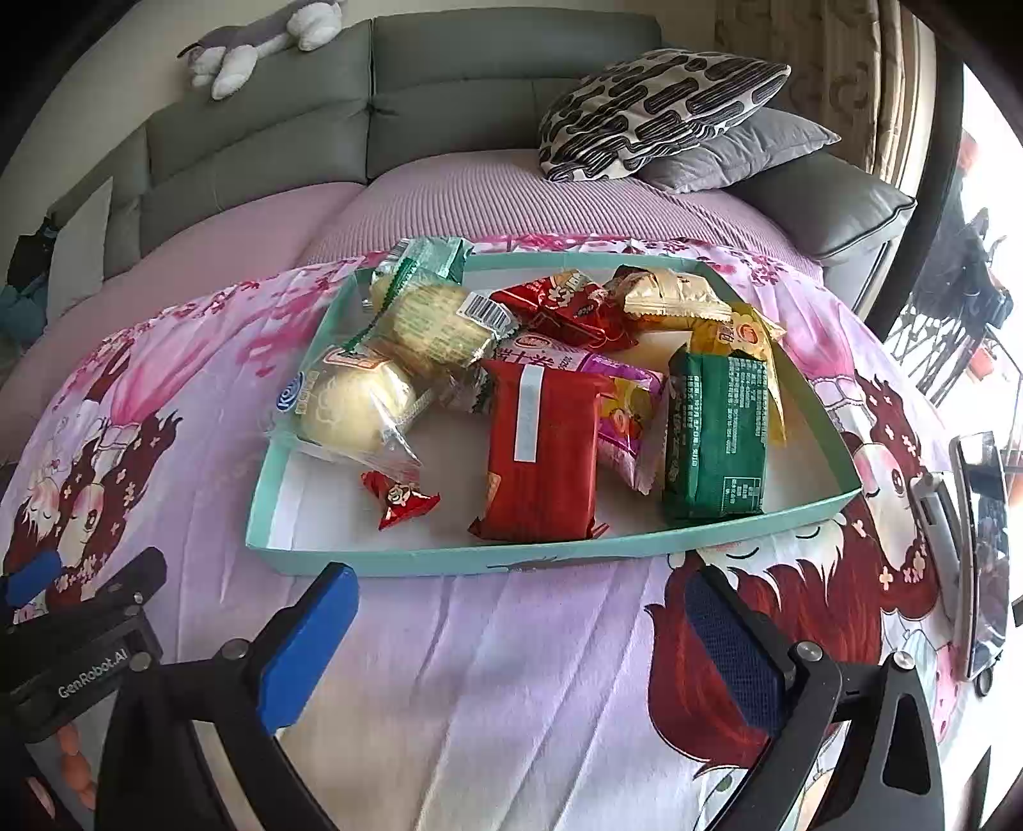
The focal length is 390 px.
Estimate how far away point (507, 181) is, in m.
0.461
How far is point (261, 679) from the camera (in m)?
0.055
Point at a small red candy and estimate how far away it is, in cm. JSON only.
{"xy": [403, 503], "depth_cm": 15.8}
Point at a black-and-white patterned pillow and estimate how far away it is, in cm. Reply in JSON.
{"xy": [612, 125], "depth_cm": 40.2}
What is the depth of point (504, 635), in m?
0.141
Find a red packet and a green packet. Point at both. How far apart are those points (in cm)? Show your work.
Red packet: at (541, 477), depth ≈ 14.6 cm
Green packet: at (715, 457), depth ≈ 15.0 cm
Gap in the image plane ≈ 7.4 cm
Depth gap = 15.0 - 14.6 = 0.4 cm
Straight-line distance = sqrt(gap in the image plane^2 + depth gap^2) = sqrt(7.4^2 + 0.4^2) = 7.4 cm
